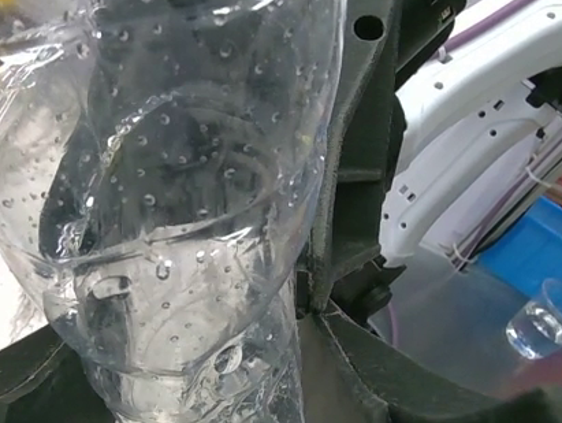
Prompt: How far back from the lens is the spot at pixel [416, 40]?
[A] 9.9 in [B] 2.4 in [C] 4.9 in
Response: A

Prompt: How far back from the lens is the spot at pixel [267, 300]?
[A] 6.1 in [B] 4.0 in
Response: B

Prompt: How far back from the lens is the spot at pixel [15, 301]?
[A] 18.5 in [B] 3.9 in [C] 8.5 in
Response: A

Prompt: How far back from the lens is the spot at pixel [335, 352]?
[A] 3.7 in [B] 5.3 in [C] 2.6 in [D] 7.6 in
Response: A

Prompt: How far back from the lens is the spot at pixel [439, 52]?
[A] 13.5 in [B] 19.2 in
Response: A

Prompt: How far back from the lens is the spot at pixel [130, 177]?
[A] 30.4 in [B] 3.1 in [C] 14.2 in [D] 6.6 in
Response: B

